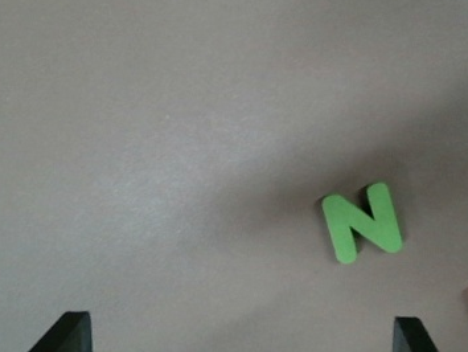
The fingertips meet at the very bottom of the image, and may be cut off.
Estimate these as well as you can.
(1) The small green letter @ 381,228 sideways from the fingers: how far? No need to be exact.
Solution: right by 6 cm
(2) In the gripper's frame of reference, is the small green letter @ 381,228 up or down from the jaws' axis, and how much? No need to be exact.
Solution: up by 2 cm
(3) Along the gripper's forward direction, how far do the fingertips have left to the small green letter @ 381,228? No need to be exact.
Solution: 6 cm
